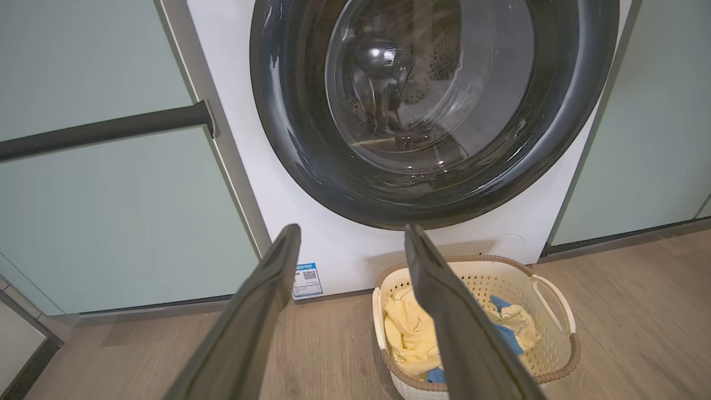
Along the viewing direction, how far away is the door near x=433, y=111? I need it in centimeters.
roughly 43.9 centimeters

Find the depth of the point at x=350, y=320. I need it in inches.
roughly 24.0 inches

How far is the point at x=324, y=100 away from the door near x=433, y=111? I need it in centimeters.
roughly 17.8 centimeters

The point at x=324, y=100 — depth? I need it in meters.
roughly 0.393 meters

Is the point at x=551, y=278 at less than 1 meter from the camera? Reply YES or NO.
YES

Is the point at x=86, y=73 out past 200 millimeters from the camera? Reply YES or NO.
YES

